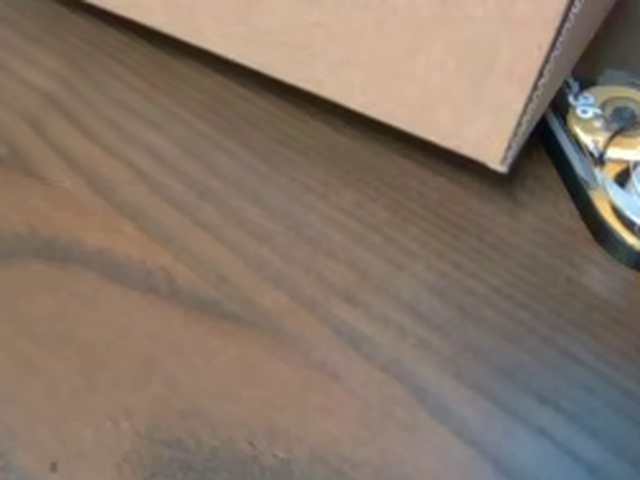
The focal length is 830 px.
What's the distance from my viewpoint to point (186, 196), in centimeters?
24.2 cm
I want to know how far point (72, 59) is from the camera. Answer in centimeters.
27.0 cm
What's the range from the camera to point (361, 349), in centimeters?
22.0 cm
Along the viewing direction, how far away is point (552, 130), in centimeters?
26.3 cm
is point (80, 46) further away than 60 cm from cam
no
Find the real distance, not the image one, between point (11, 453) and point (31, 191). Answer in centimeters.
8.2 cm
